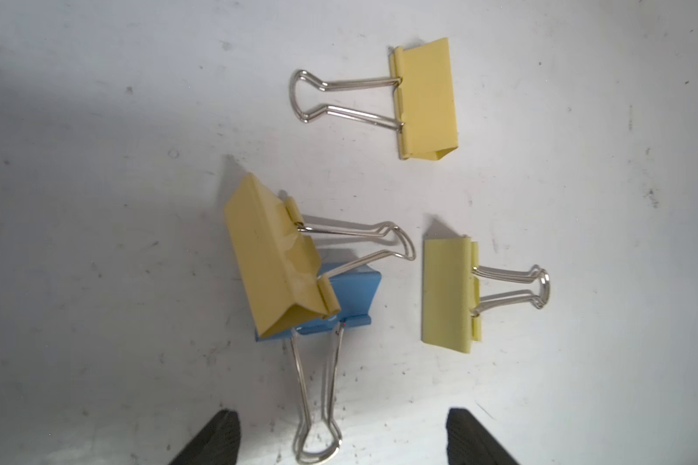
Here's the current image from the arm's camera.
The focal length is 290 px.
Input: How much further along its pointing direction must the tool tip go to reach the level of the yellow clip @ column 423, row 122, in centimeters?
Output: 9.5 cm
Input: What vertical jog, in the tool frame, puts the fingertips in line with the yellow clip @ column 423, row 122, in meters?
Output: Up: 0.077 m
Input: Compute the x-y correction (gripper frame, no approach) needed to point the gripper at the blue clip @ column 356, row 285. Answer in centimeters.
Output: Right: 0.5 cm, then up: 2.3 cm
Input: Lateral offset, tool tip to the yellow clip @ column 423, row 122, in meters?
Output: Right: 0.039 m
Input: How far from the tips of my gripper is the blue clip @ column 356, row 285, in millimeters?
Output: 47 mm
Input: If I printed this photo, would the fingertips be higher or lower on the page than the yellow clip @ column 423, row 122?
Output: Lower
